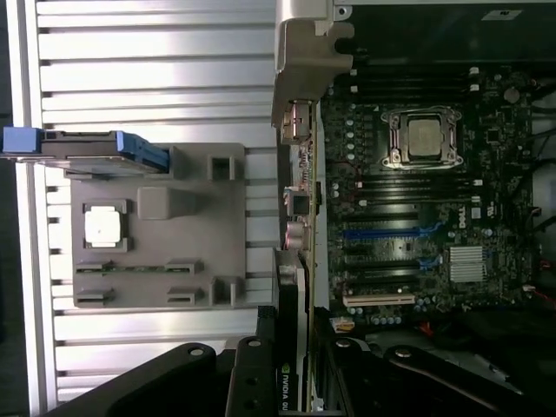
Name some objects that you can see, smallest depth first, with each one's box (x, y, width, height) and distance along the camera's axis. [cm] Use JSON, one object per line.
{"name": "green computer motherboard", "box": [321, 61, 215, 265], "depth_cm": 42.4}
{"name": "silver heatsink", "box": [449, 246, 37, 37], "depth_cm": 42.6}

